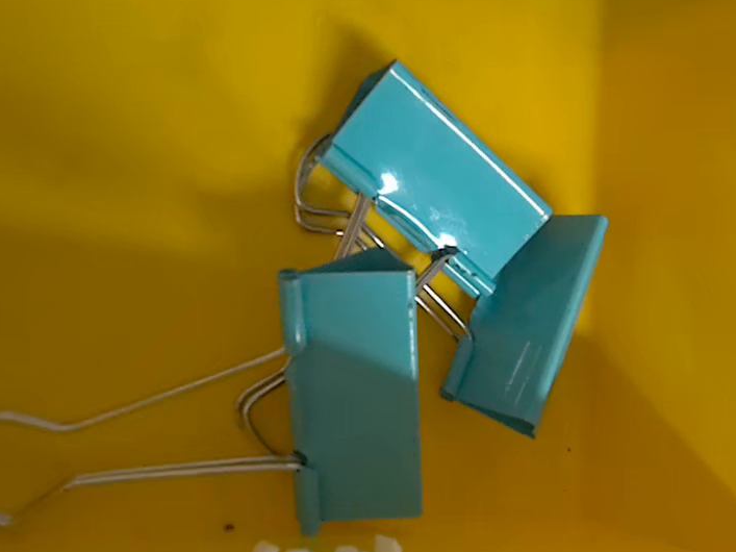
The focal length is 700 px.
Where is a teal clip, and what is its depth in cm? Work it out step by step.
Location: (501, 371)
Edge pixels: (486, 415), (566, 216)
Apparent size = sqrt((566 - 486)^2 + (415 - 216)^2) = 214 px
Real size: about 4.8 cm
Distance = focal length * real size / apparent size = 700 * 4.8 / 214 = 15.7 cm
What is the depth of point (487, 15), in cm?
17.4
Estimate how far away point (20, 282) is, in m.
0.12
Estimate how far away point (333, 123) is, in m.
0.15
